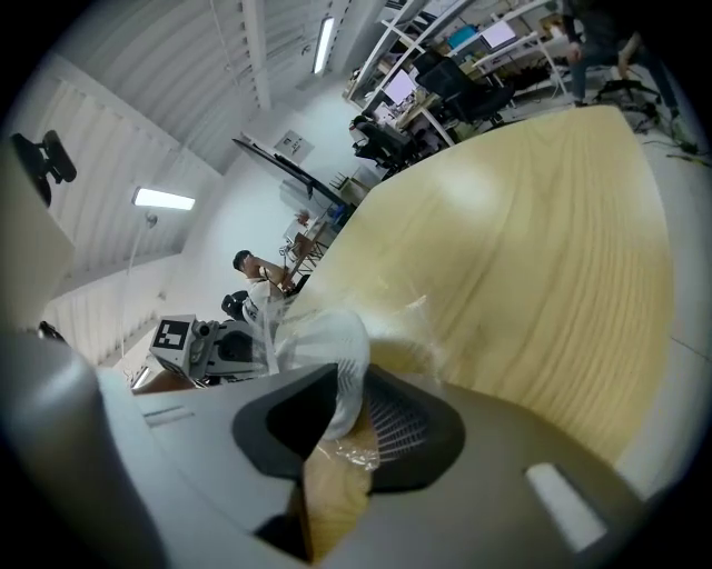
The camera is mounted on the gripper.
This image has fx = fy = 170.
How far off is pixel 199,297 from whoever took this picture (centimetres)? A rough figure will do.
~269 cm.
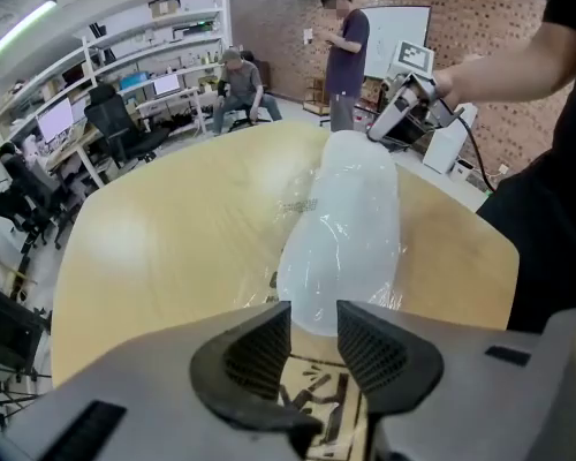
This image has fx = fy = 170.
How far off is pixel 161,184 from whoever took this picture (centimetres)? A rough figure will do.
~27 cm.
